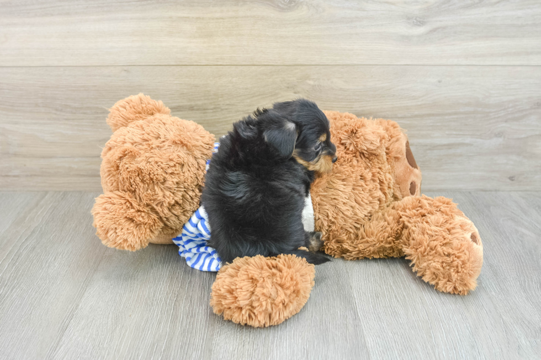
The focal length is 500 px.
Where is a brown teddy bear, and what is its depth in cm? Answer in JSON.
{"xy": [338, 198], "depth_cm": 64.4}
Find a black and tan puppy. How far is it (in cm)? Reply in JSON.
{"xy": [268, 182], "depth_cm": 58.3}
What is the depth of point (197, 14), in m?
0.728
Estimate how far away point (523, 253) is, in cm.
69.3
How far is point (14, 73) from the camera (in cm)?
77.4
